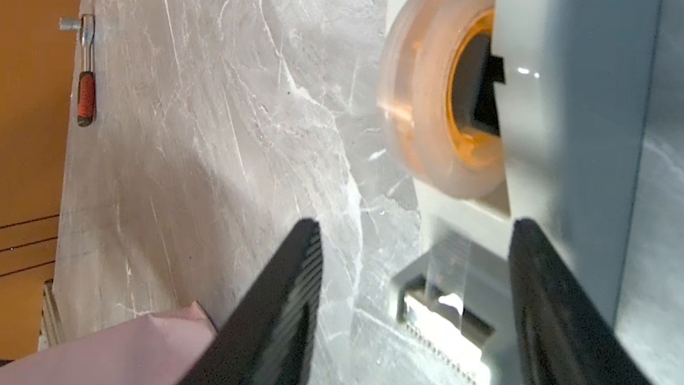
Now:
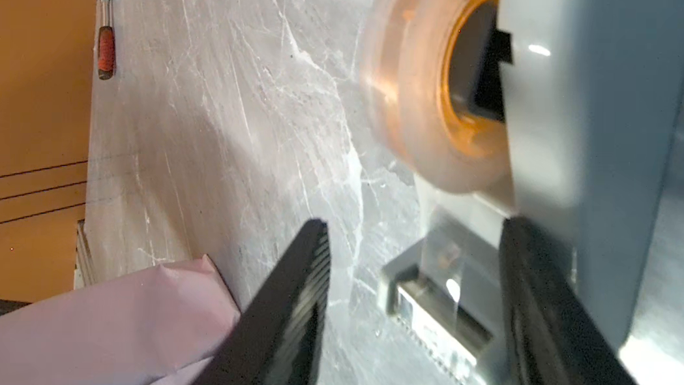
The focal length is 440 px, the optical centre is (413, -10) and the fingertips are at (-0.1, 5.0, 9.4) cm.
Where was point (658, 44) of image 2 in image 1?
[624, 66]
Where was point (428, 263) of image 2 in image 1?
[434, 272]
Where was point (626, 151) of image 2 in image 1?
[602, 159]
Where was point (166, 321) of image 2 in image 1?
[155, 371]
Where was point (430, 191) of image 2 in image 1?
[433, 205]
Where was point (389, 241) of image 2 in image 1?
[389, 266]
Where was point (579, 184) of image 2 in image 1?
[565, 189]
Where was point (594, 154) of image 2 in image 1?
[576, 161]
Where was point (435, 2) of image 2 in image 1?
[440, 34]
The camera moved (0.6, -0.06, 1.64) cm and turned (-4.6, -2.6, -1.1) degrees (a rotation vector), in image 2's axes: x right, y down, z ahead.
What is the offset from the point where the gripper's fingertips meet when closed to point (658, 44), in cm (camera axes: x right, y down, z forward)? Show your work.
Same point in image 1: (624, 66)
Lens distortion: small
Without the rotation = (624, 66) rotated by (4.6, 2.6, 1.1) degrees = (645, 36)
Parallax in x = 645 − 658 = -13 px
Pixels from centre = 645 − 413 = 232 px
Depth = (focal length × move right − pixels from centre × move ahead) ÷ parallax = (440 × 0.6 − 232 × 1.64) ÷ (-13) = (264 − 380.48) ÷ (-13) = -116.48 ÷ (-13) = 9.0 cm
Right of the camera = (x − centre x) × depth ÷ focal length = (658 − 413) × 9.0 ÷ 440 = 5.0 cm
Down from the camera = (y − centre y) × depth ÷ focal length = (44 − (-10)) × 9.0 ÷ 440 = 1.1 cm
Offset = (right, down, depth) − fingertips = (5.0, 1.1, 9.0) − (-0.1, 5.0, 9.4) = (5.1, -3.9, -0.4) cm
If I closed now, would that point be between the fingertips? no
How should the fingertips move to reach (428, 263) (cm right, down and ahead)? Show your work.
Same point in image 1: (434, 272)
Lens distortion: small
Without the rotation = (434, 272) rotated by (4.6, 2.6, 1.1) degrees = (448, 226)
Parallax in y = 226 − 263 = -37 px
Pixels from centre = 226 − (-10) = 236 px
Depth = (focal length × move down − pixels from centre × move ahead) ÷ parallax = (440 × (-0.06) − 236 × 1.64) ÷ (-37) = (-26.4 − 387.04) ÷ (-37) = -413.44 ÷ (-37) = 11.2 cm
Right of the camera ≈ 0.4 cm
Down from the camera ≈ 6.5 cm
Offset = (right, down, depth) − fingertips = (0.4, 6.5, 11.2) − (-0.1, 5.0, 9.4) = (0.5, 1.5, 1.8) cm
If I closed now, would that point be between the fingertips? no
